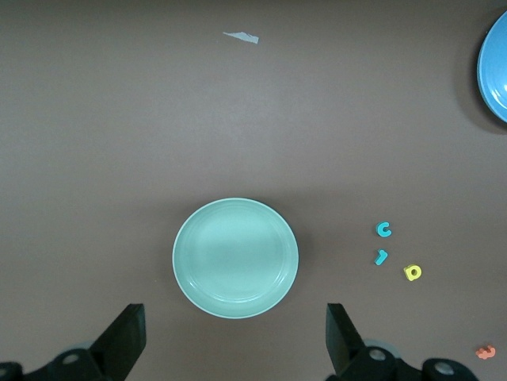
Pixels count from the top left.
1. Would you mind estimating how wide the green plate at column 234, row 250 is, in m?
Approximately 0.197m.
